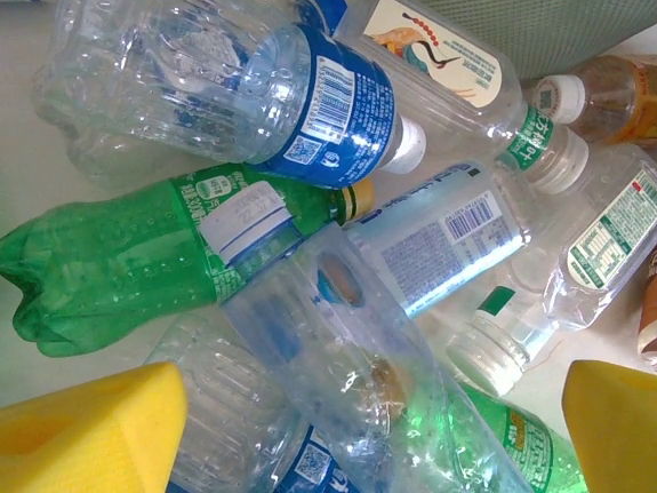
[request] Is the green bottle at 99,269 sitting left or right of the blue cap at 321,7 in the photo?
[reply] left
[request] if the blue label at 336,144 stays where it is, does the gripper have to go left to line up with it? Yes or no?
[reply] yes
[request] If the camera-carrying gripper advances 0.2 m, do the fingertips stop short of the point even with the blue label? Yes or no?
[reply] no
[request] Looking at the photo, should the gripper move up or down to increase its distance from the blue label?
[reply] down
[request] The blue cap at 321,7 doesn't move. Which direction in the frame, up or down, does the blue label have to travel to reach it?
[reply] up
